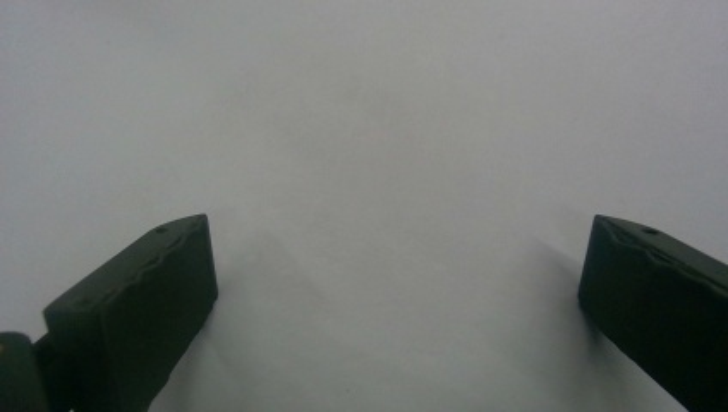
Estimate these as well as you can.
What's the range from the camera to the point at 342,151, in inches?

4.6 in.

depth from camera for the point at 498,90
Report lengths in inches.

5.1 in.

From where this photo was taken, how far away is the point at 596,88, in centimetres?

13.0 cm.

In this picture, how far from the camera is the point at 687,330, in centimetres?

6.1 cm.

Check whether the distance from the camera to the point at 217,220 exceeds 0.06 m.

Yes.

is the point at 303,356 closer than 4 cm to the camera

No.

